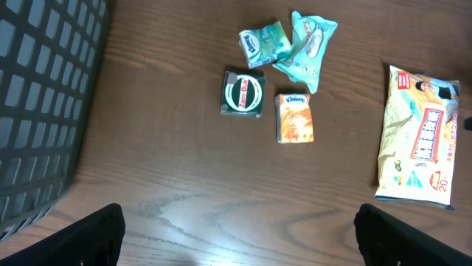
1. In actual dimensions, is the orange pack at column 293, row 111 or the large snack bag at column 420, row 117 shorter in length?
The orange pack.
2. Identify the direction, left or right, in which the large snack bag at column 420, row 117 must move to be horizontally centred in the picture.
Left.
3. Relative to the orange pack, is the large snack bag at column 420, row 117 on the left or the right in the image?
Right.
